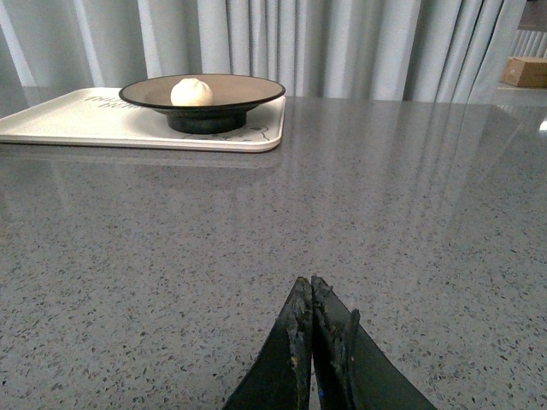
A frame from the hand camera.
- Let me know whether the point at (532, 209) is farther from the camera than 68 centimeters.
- No.
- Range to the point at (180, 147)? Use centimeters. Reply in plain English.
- The z-distance from the camera to the point at (180, 147) is 40.4 centimeters.
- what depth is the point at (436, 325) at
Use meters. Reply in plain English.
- The z-distance from the camera to the point at (436, 325) is 0.187 meters.
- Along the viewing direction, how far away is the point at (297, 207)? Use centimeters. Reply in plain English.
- The z-distance from the camera to the point at (297, 207) is 29.9 centimeters.
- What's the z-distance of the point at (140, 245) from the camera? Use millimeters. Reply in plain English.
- The estimated depth of the point at (140, 245) from the camera is 244 millimeters.
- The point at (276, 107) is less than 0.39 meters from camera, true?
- No.
